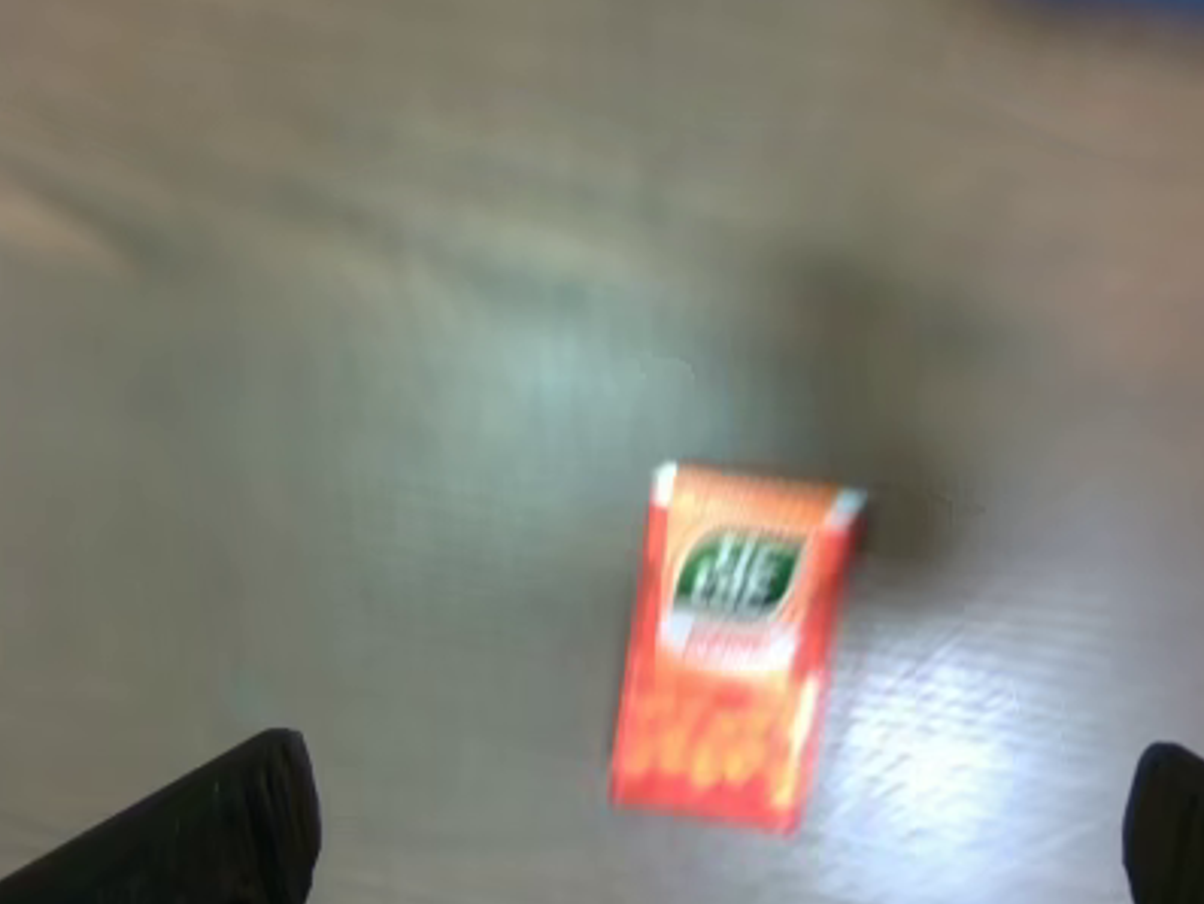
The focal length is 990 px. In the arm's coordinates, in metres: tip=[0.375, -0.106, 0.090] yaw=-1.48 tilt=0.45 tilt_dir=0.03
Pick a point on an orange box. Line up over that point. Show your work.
Orange box: at (735, 647)
Spot straight below the gripper: (719, 626)
Error right in the picture ≈ 0.003 m
Error up in the picture ≈ -0.003 m
Picture right, in the arm's axes = (cos(yaw), sin(yaw)) = (cos(-1.48), sin(-1.48)) = (0.091, -0.996)
Picture up, in the arm's axes = (-sin(yaw), cos(yaw)) = (0.996, 0.091)
Move = error right × picture right + error up × picture up = 0.003 × (0.091, -0.996) + (-0.003) × (0.996, 0.091) = (-0.003, -0.003) m
Goal = tip + move = (0.375, -0.106) + (-0.003, -0.003) = (0.372, -0.109) m
Length of the move = √((-0.003)² + (-0.003)²) = 0.004 m
Lined up to begin with (within 0.02 m)? 0.004 < 0.02, so yes
